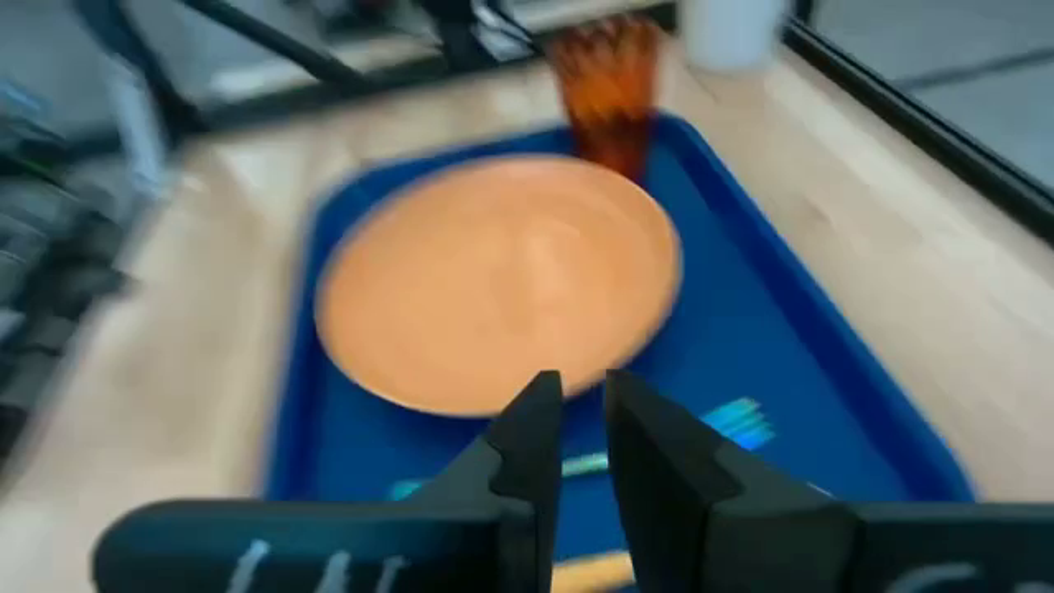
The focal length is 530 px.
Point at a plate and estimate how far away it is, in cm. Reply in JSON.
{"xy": [503, 274], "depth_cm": 39.6}
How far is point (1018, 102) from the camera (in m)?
1.78
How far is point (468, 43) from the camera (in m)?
0.63
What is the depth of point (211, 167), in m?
0.59
